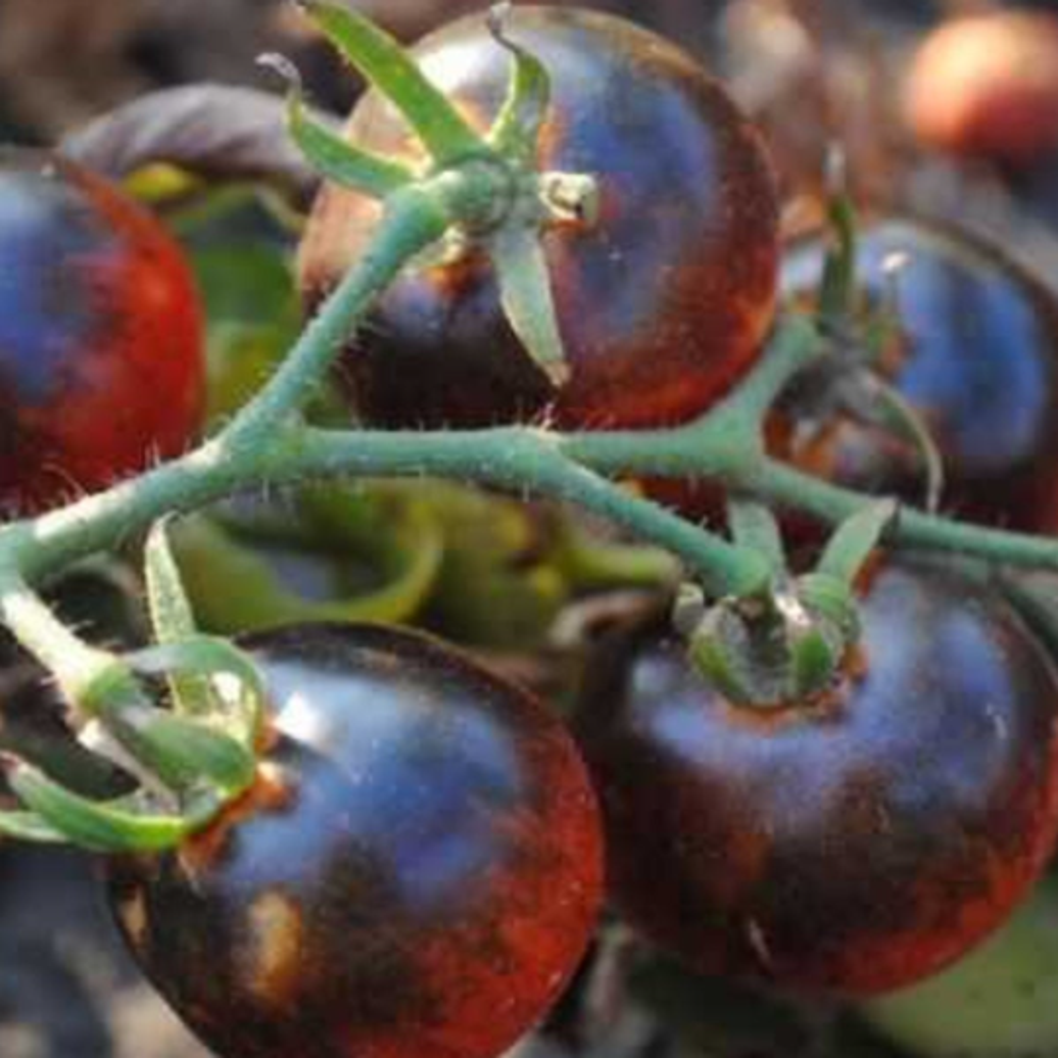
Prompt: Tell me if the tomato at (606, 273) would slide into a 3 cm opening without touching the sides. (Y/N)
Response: N

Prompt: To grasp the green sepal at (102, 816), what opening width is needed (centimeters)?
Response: Approximately 0.4 cm

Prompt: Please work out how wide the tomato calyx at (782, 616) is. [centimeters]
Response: Approximately 2.2 cm

